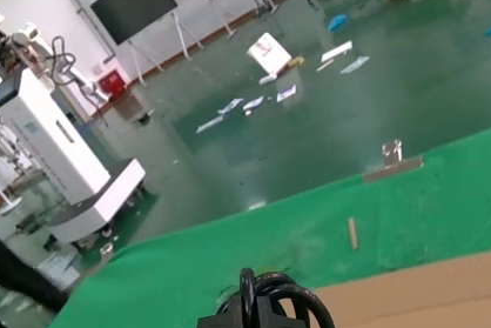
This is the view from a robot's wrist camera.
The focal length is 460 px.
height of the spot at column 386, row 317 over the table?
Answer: around 0.0 in
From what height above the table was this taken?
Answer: around 12.1 in
